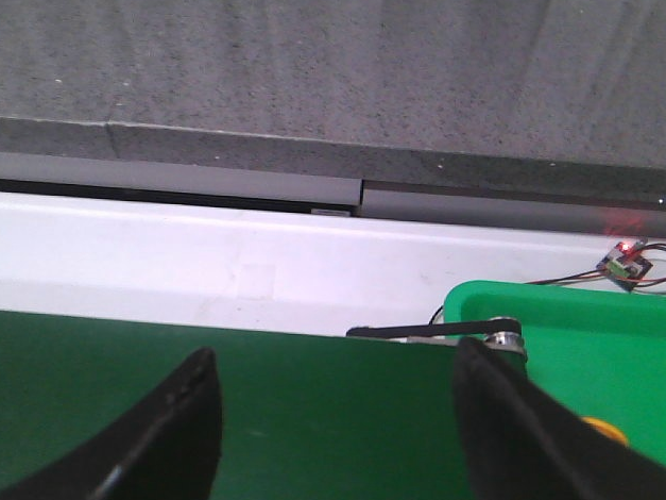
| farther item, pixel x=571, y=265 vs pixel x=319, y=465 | Pixel x=571, y=265. |
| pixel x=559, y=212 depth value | 514 mm. |
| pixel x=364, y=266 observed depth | 482 mm. |
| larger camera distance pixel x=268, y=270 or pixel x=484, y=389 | Pixel x=268, y=270. |
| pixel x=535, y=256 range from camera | 505 mm. |
